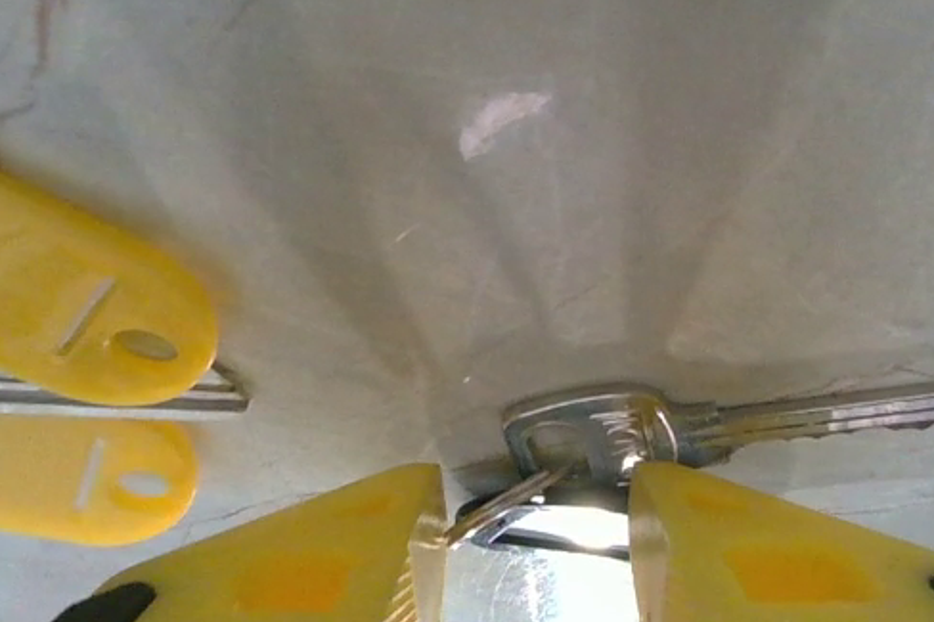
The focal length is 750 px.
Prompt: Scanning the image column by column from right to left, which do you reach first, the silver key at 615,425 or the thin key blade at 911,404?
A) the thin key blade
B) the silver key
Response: A

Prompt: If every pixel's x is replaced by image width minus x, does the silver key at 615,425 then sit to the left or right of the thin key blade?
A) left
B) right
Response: B

